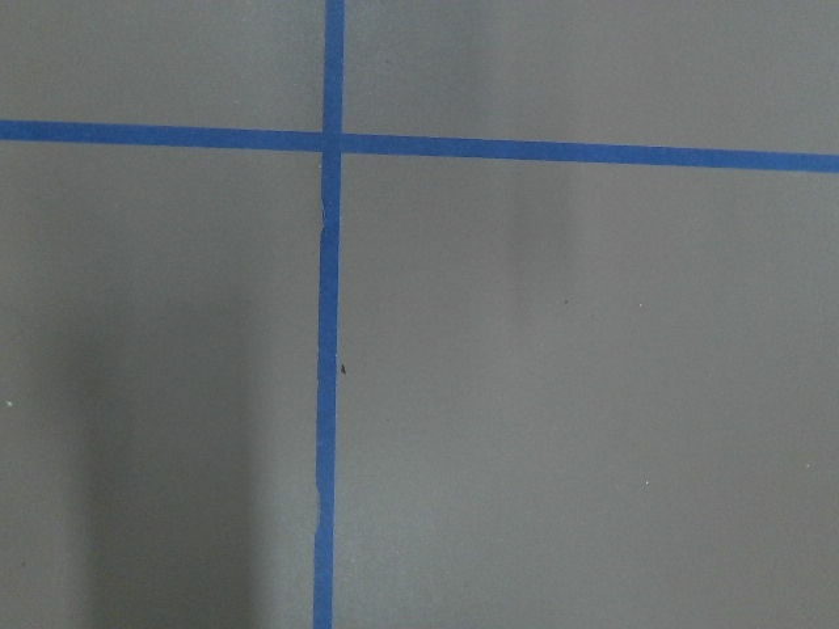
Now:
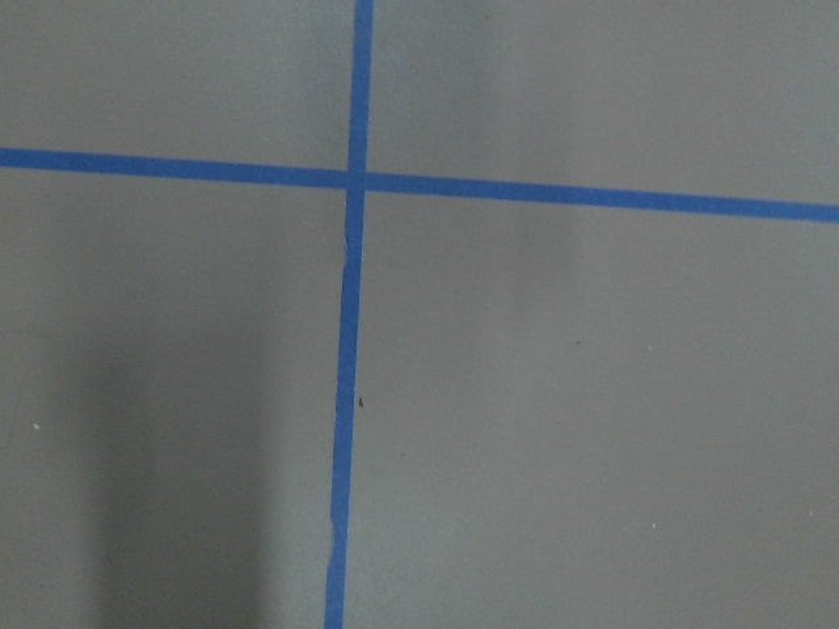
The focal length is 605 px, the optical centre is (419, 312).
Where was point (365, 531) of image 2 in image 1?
[351, 498]
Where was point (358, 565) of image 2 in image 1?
[346, 532]
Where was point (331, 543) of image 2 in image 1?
[317, 510]
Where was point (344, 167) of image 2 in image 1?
[318, 128]
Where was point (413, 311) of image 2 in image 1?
[394, 275]
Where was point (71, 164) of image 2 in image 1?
[36, 132]
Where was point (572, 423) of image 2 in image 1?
[558, 385]
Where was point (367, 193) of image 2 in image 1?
[344, 155]
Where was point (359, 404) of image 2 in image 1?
[342, 370]
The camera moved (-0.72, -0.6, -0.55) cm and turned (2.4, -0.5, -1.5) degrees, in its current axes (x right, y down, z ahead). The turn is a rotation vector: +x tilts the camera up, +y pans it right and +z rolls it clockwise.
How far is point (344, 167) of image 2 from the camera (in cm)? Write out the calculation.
Match in image 1: (318, 128)
Lens distortion: small
Corrected for the turn = (318, 128) rotated by (-2.4, 0.5, 1.5) degrees = (329, 153)
Parallax in x = 329 - 344 = -15 px
Pixels from centre = 329 - 419 = -90 px
Depth = (focal length * move right - pixels from centre * move ahead) / parallax = (605 * (-0.72) - (-90) * (-0.55)) / (-15) = (-435.6 - 49.5) / (-15) = -485.1 / (-15) = 32.3 cm
